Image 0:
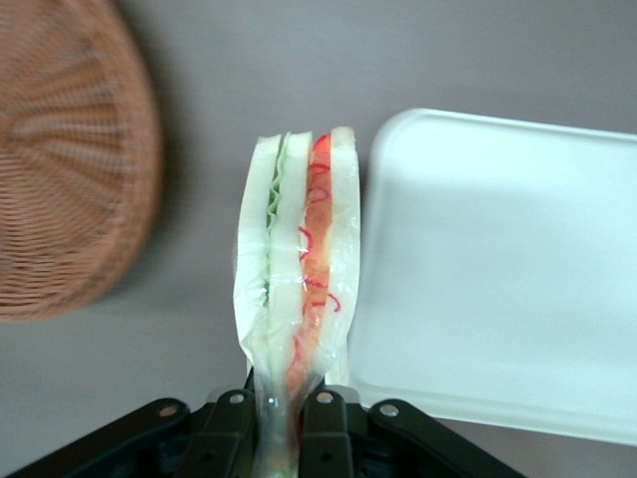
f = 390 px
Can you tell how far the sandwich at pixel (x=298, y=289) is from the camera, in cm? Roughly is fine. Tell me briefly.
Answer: Close to 14 cm.
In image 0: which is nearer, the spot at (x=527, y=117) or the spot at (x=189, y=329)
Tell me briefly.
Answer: Closer: the spot at (x=527, y=117)
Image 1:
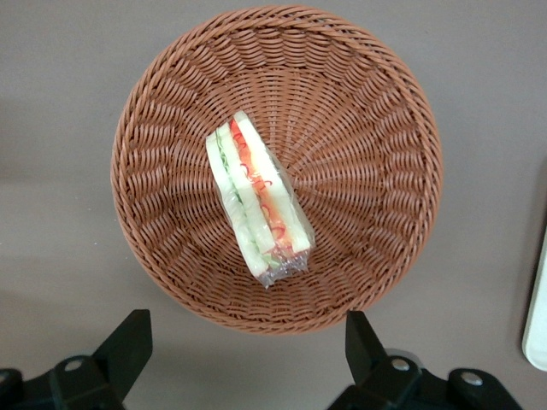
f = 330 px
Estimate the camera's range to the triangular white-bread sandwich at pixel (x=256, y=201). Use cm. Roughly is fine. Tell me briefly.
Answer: 25 cm or so.
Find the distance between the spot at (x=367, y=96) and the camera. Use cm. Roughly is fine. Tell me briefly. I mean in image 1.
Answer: Close to 31 cm.
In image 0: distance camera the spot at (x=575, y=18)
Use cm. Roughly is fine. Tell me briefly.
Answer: Looks like 26 cm.
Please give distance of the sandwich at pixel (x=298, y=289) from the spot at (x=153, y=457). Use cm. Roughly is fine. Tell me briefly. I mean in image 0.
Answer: Approximately 7 cm.
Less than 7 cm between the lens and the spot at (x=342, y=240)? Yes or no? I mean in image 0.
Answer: no
